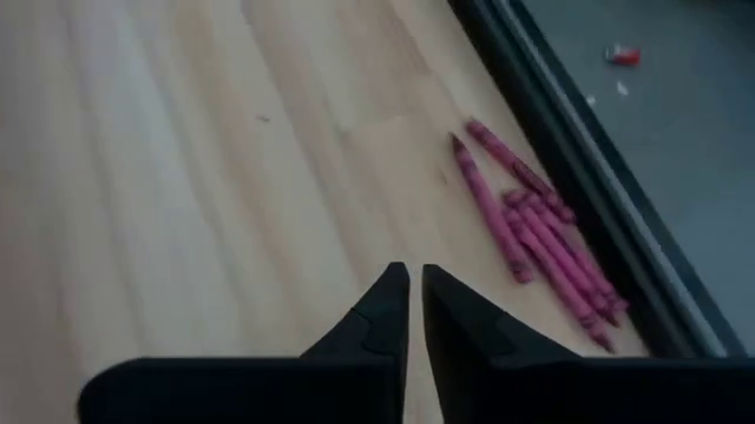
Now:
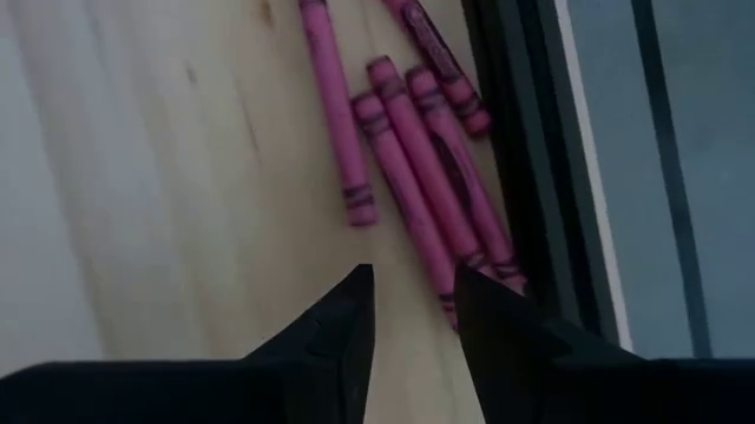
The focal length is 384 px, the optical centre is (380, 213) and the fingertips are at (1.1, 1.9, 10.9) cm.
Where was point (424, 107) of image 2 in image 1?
[538, 212]
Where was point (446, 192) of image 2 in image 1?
[566, 255]
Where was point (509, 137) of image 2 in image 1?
[588, 219]
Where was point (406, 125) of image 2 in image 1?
[535, 222]
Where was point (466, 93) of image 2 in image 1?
[555, 199]
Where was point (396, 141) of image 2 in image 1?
[531, 232]
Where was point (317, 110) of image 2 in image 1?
[481, 223]
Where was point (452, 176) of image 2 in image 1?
[565, 247]
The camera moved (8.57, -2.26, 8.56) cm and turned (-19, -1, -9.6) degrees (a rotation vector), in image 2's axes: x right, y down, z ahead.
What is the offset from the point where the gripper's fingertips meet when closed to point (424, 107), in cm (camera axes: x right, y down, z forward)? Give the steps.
Match in image 1: (538, 212)
Lens distortion: small
With the camera's turn undone = (538, 212) rotated by (19, 1, 9.6) degrees = (562, 109)
Shift in x = 562 - 424 = 138 px
Pixels from centre = 562 - 380 = 182 px
Depth = (focal length * move right - pixels from centre * move ahead) / shift = (384 * 8.57 - 182 * 8.56) / 138 = (3290.88 - 1557.92) / 138 = 1732.96 / 138 = 12.6 cm
Right of the camera = (x - centre x) * depth / focal length = (424 - 380) * 12.6 / 384 = 1.4 cm
Down from the camera = (y - centre y) * depth / focal length = (107 - 213) * 12.6 / 384 = -3.5 cm
Offset = (right, down, depth) - fingertips = (1.4, -3.5, 12.6) - (1.1, 1.9, 10.9) = (0.3, -5.4, 1.7) cm
Would closing now pinch that exact spot? no
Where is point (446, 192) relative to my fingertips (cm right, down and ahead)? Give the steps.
Match in image 1: (566, 255)
Lens distortion: small
With the camera's turn undone = (566, 255) rotated by (19, 1, 9.6) degrees = (576, 158)
Shift in x = 576 - 446 = 130 px
Pixels from centre = 576 - 380 = 196 px
Depth = (focal length * move right - pixels from centre * move ahead) / shift = (384 * 8.57 - 196 * 8.56) / 130 = (3290.88 - 1677.76) / 130 = 1613.12 / 130 = 12.4 cm
Right of the camera = (x - centre x) * depth / focal length = (446 - 380) * 12.4 / 384 = 2.1 cm
Down from the camera = (y - centre y) * depth / focal length = (192 - 213) * 12.4 / 384 = -0.7 cm
Offset = (right, down, depth) - fingertips = (2.1, -0.7, 12.4) - (1.1, 1.9, 10.9) = (1.0, -2.6, 1.5) cm
Would closing now pinch that exact spot? no
